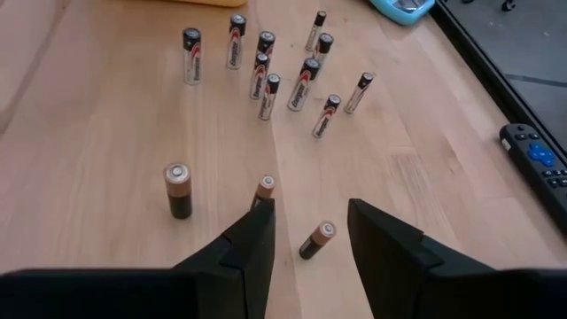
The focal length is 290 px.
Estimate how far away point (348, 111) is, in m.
0.282
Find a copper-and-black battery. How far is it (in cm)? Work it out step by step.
Location: (175, 171)
Edges: (167, 192), (191, 188)
Size in pixels = √((191 − 167)² + (192 − 188)²) = 24 px
Real size ≈ 1.3 cm
Depth = focal length × real size ÷ size in pixels = 290 × 1.3 ÷ 24 = 15.7 cm
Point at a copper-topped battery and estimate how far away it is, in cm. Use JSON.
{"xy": [267, 185], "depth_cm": 16.7}
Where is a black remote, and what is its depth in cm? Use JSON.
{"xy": [540, 165], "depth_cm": 27.9}
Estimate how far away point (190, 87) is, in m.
0.252
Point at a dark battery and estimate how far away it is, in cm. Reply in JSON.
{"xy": [310, 69], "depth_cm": 23.2}
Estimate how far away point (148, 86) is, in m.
0.241
